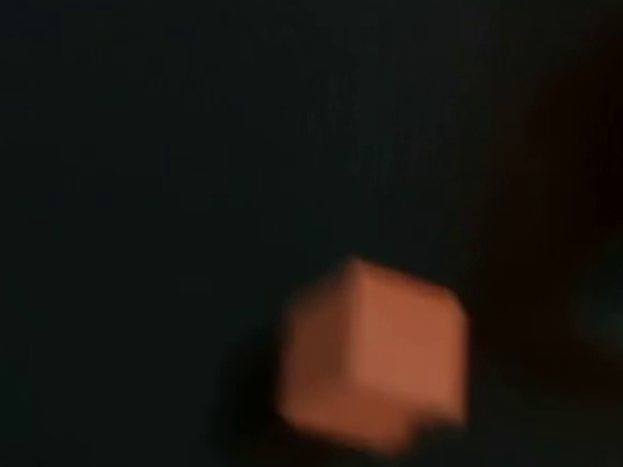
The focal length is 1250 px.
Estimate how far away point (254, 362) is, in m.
0.385
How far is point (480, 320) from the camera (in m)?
0.434
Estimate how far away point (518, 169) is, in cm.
47.2
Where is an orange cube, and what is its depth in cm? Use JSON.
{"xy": [376, 337], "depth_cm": 36.1}
